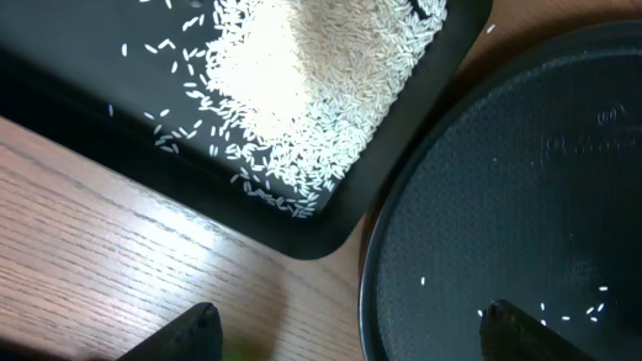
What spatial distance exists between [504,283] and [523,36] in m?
0.177

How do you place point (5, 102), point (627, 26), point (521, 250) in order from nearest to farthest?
point (5, 102) < point (627, 26) < point (521, 250)

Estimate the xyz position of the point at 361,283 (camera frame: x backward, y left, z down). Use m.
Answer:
(-0.270, -0.028, 0.070)

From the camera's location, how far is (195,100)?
23.7 centimetres

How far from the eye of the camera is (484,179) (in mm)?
266

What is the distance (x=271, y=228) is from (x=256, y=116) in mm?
68

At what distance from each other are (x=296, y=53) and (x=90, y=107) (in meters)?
0.119

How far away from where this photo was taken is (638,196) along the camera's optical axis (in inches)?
11.11

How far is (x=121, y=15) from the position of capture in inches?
8.74

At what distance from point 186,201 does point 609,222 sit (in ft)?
0.979

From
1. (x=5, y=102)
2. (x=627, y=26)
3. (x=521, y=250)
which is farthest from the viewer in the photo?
(x=521, y=250)

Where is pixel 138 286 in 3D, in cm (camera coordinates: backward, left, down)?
(-26.7, 11.7, 6.8)

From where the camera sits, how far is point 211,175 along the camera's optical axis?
0.250 metres

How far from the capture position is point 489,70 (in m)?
0.252

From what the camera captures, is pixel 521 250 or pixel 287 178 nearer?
pixel 287 178

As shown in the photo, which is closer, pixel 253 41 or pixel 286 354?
pixel 253 41

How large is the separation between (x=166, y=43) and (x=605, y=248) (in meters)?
0.337

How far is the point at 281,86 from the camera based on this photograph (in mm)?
239

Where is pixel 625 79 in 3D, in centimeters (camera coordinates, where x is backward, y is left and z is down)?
(-25.7, -20.9, -7.0)

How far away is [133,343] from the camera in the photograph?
27.7 centimetres

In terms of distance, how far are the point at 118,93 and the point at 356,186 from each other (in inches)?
5.76

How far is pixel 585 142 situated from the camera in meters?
0.266
